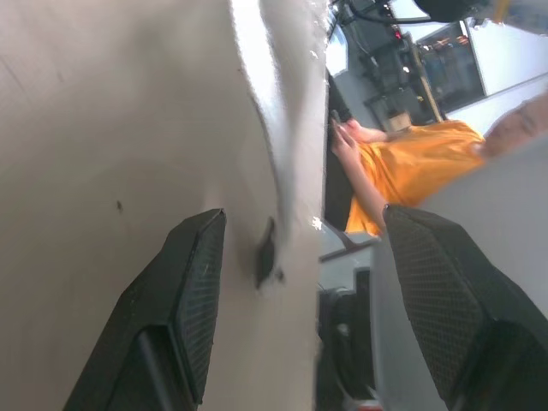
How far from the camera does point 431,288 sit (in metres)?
0.073

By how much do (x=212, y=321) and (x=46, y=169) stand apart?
0.049 meters

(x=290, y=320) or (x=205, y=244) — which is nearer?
(x=205, y=244)

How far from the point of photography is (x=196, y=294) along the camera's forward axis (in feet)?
0.231

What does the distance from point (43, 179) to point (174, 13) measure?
83 millimetres

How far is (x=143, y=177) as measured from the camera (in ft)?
0.277

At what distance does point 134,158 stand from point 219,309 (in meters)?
0.044

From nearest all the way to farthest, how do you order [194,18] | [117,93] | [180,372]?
[180,372] → [117,93] → [194,18]

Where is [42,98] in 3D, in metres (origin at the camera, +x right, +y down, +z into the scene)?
(-0.050, -0.023, 0.072)

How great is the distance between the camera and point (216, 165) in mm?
112

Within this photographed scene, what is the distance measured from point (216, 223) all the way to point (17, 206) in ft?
0.146

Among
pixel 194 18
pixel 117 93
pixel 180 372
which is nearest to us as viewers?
pixel 180 372

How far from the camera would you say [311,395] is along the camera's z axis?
123 millimetres

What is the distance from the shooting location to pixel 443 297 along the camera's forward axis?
0.069 metres

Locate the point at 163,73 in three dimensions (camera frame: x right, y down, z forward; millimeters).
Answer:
(-35, -41, 105)

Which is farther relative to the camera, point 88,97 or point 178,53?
point 178,53

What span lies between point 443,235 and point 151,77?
3.56 inches

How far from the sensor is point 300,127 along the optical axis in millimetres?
197

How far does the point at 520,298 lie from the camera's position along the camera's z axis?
61 mm

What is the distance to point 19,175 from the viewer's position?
64 mm

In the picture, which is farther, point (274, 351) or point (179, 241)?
point (274, 351)

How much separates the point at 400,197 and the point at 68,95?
0.974 metres

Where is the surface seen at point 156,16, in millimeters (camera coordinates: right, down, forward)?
(-40, -62, 111)
